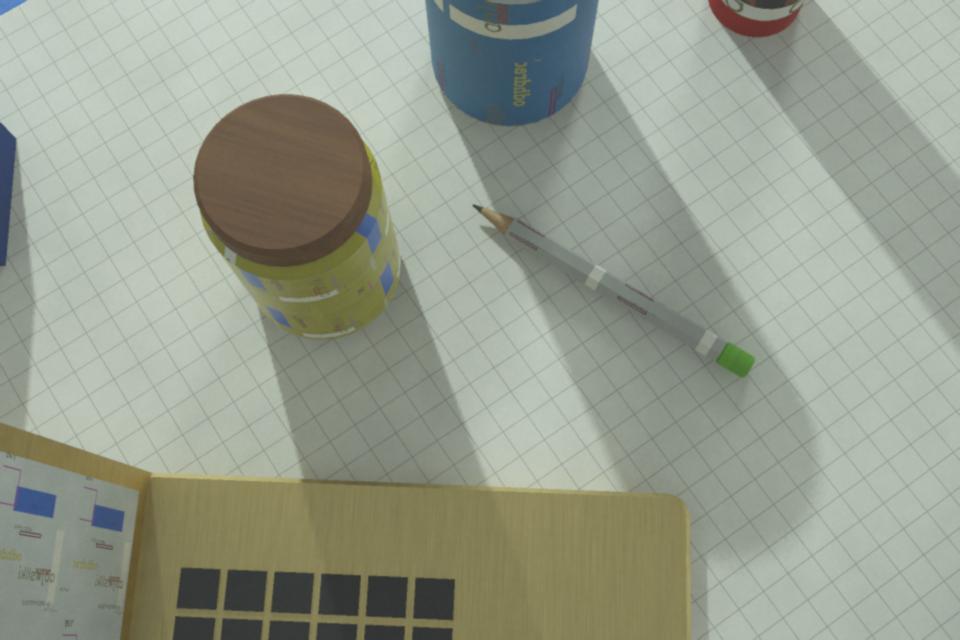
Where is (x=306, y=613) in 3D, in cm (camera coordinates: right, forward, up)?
(-6.9, 42.7, -11.7)

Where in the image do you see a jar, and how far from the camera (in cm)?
[299, 214], 37.1 cm

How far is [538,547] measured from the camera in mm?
434

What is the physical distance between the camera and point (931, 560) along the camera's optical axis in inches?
17.40

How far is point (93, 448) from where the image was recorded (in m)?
0.459

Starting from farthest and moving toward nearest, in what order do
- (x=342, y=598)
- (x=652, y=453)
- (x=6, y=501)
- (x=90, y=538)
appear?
1. (x=652, y=453)
2. (x=342, y=598)
3. (x=90, y=538)
4. (x=6, y=501)

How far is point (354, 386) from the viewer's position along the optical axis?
46.5cm

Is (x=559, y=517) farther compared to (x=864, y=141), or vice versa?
(x=864, y=141)

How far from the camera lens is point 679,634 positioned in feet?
1.390

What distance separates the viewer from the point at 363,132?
499 mm

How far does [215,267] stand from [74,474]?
0.128m

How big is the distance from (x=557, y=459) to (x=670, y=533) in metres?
0.056

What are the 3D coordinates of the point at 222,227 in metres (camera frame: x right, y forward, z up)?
(-0.089, 0.370, 0.032)

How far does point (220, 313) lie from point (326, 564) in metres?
0.123

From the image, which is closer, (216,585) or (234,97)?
(216,585)

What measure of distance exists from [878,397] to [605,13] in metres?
0.219

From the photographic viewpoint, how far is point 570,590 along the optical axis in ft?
1.407

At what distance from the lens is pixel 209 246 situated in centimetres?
48.4
